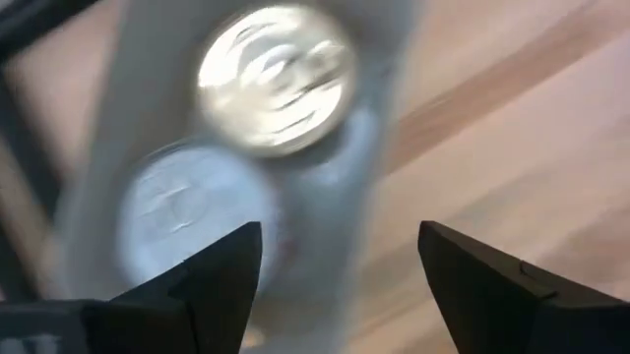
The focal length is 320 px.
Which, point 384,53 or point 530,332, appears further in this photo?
point 384,53

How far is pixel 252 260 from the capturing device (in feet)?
0.30

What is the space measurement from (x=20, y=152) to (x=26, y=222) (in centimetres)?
5.1

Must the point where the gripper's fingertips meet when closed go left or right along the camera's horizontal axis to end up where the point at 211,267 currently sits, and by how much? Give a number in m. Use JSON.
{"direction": "left", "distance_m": 0.033}

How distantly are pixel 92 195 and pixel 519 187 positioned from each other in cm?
29.6

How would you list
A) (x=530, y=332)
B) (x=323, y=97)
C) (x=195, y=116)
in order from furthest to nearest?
1. (x=195, y=116)
2. (x=323, y=97)
3. (x=530, y=332)

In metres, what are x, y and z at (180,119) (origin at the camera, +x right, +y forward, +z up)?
(-0.097, 0.227, 0.043)

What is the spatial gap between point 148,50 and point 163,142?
70 millimetres

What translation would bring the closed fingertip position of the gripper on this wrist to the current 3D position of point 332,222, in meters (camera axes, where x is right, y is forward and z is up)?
(0.000, 0.106, -0.010)

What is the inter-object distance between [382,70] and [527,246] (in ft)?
0.49

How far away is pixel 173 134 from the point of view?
0.744 feet

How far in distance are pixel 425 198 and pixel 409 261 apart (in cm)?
4.3

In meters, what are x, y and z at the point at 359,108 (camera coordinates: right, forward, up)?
(0.029, 0.217, 0.049)

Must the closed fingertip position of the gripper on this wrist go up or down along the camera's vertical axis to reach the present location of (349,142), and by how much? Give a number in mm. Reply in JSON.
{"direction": "up", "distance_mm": 45}

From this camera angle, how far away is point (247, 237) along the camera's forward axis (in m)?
0.09

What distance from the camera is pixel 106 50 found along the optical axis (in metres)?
0.23

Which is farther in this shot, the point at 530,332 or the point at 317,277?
the point at 317,277

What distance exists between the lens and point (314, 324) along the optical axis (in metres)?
0.21

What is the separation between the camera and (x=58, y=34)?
0.782ft

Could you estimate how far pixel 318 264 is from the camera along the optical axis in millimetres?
215

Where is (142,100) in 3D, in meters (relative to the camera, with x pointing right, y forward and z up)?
(-0.127, 0.230, 0.058)

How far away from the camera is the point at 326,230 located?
0.708 feet

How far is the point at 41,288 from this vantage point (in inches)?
9.00

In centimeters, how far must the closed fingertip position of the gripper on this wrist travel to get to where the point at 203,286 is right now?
5.7

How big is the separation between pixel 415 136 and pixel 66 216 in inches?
9.55

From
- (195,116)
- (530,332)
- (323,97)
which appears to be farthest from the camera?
(195,116)
